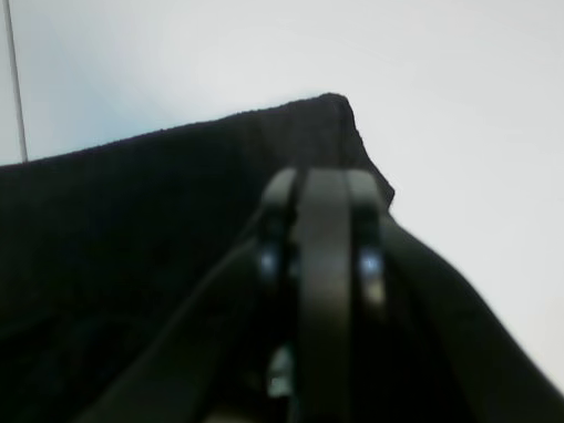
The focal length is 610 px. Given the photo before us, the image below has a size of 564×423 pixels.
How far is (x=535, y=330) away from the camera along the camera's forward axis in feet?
0.664

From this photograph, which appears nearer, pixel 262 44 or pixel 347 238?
pixel 347 238

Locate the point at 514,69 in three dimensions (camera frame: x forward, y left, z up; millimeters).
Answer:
(225, -87, 52)

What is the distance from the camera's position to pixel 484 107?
221 mm

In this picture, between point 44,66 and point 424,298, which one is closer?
point 424,298

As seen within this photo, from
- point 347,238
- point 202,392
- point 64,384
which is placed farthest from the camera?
point 64,384

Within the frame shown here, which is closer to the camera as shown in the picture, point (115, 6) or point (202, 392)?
point (202, 392)

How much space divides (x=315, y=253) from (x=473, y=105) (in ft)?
0.498

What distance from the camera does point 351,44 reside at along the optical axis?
229mm

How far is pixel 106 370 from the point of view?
18.3 centimetres

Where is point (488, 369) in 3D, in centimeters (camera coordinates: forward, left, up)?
(7.0, -2.5, -1.9)

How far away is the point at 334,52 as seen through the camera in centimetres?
22.8

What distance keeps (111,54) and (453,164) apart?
5.08 inches

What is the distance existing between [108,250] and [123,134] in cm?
4.9

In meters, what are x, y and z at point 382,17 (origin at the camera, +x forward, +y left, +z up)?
(0.231, -0.038, 0.071)

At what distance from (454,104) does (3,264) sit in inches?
6.34

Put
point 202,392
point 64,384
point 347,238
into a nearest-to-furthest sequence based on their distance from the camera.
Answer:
point 202,392
point 347,238
point 64,384

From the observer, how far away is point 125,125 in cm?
22.4

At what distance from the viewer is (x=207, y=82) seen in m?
0.227

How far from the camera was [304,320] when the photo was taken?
89mm

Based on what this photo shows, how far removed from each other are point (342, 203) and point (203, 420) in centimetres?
4.5

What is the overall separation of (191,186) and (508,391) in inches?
5.69

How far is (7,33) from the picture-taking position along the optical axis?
0.233 m
